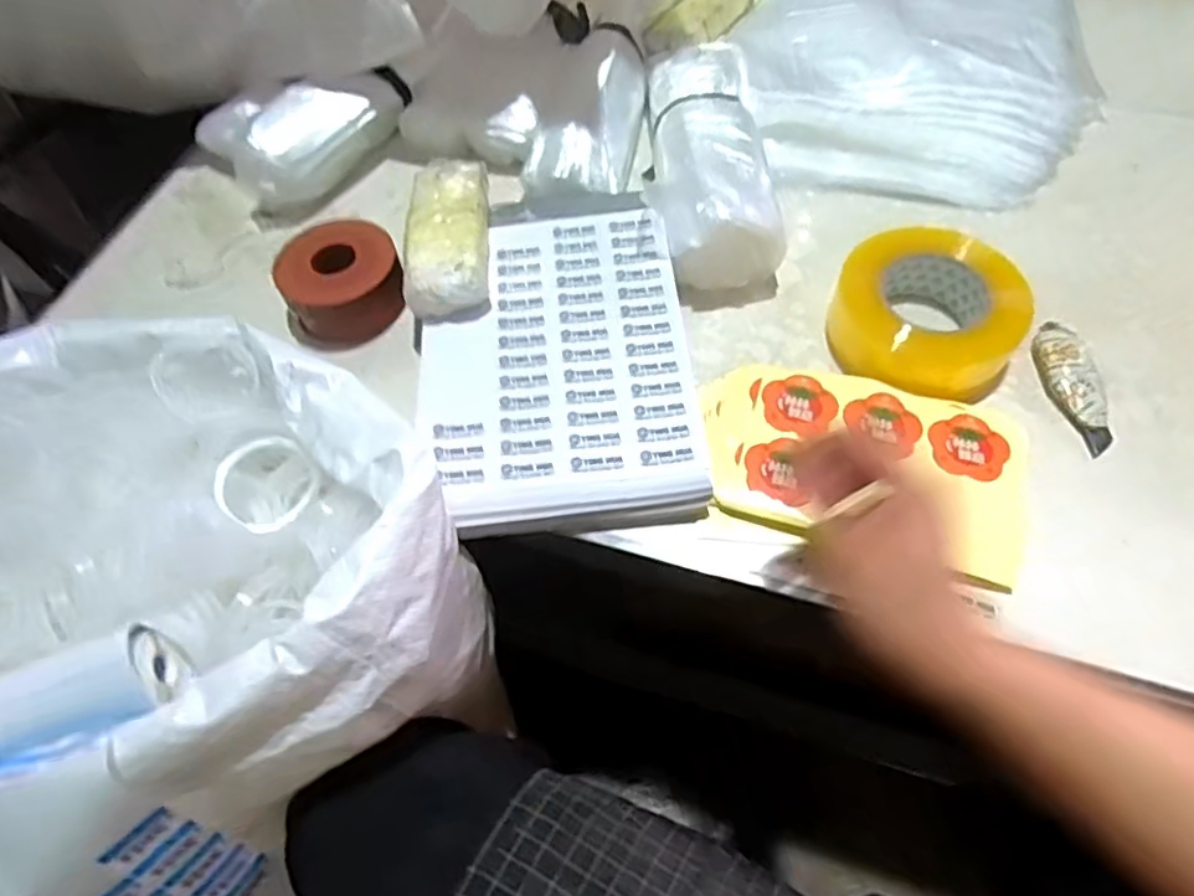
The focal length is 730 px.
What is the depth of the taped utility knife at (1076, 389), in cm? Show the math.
Opposite edges: (1043, 322), (1102, 454)
Actual size across the line of sight ~ 10.8 cm
Size in pixels = sqrt((1102 - 1043)**2 + (454 - 322)**2) = 145 px
Distance = focal length * actual size / size in pixels = 730 * 10.8 / 145 = 54.4 cm
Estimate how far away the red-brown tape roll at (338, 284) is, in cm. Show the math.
Opposite edges: (272, 279), (403, 279)
Actual size across the line of sight ~ 11.0 cm
Size in pixels = 403 - 272 = 131 px
Distance = focal length * actual size / size in pixels = 730 * 11.0 / 131 = 61.3 cm
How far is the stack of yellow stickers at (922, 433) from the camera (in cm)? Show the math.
Opposite edges: (703, 427), (1027, 509)
Actual size across the line of sight ~ 24.1 cm
Size in pixels = sqrt((1027 - 703)**2 + (509 - 427)**2) = 334 px
Distance = focal length * actual size / size in pixels = 730 * 24.1 / 334 = 52.7 cm
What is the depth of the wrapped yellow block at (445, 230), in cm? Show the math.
Opposite edges: (445, 159), (445, 319)
Actual size across the line of sight ~ 13.1 cm
Size in pixels = 319 - 159 = 160 px
Distance = focal length * actual size / size in pixels = 730 * 13.1 / 160 = 59.8 cm
